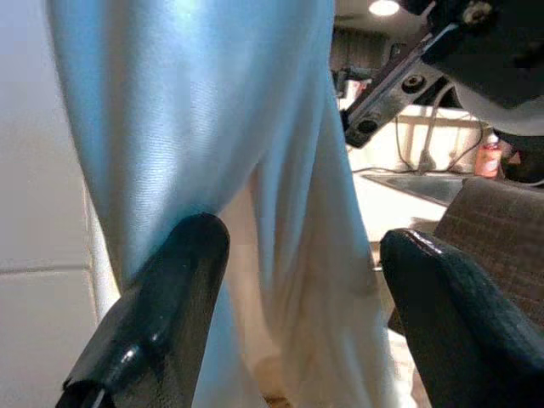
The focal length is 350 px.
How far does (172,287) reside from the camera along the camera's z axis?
0.209 feet

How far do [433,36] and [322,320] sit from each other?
8.9cm

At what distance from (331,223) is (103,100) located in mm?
70

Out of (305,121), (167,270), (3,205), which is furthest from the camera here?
(3,205)

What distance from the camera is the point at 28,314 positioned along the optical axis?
280 mm

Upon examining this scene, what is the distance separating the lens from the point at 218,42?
0.076 metres

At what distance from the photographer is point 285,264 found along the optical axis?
0.117m

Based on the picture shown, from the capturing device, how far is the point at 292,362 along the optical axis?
0.429ft

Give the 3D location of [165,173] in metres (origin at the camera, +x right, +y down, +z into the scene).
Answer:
(-0.025, -0.007, 0.078)

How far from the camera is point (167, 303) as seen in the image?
61 millimetres

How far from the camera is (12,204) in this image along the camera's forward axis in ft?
0.814

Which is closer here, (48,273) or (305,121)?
(305,121)

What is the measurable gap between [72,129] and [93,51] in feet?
0.058

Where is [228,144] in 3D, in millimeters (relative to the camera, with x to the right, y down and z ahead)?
(-12, -16, 89)

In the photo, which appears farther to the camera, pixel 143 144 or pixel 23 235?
pixel 23 235

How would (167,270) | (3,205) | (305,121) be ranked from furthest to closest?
1. (3,205)
2. (305,121)
3. (167,270)

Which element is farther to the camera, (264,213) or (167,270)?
(264,213)

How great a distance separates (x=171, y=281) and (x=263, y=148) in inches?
1.90

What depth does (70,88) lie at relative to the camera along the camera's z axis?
7.5cm

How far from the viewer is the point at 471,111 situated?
0.316 feet

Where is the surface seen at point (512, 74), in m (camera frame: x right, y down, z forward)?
(0.054, -0.030, 0.079)

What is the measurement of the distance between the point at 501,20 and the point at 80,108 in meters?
0.094
